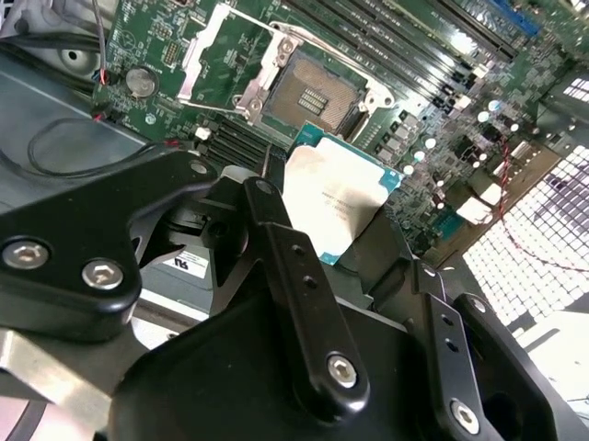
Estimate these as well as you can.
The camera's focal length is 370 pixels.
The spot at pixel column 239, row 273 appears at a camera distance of 9.9 cm.
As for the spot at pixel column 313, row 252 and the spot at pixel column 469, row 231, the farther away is the spot at pixel column 469, row 231.
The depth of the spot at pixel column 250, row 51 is 25.0 cm.
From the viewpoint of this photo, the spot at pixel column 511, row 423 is 8.7 cm away.
